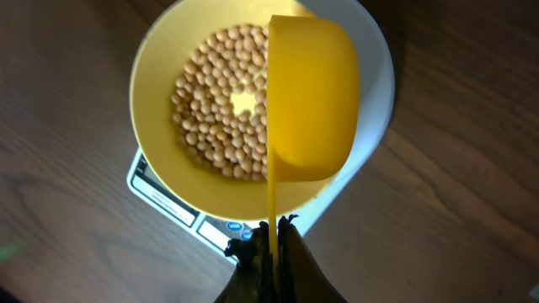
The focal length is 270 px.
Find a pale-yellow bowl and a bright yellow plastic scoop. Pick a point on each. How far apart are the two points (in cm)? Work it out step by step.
Pale-yellow bowl: at (231, 199), depth ≈ 16.5 cm
Bright yellow plastic scoop: at (313, 72), depth ≈ 8.4 cm
Offset across the image ≈ 6.4 cm
Depth offset = 16.5 − 8.4 = 8.1 cm
Distance = √(offset across the image² + depth offset²) = √(6.4² + 8.1²) = 10.3 cm
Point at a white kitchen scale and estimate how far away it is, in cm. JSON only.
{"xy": [214, 231], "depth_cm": 23.6}
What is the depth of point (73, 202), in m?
0.281
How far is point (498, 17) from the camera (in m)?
0.175
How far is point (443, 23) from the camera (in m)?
0.182
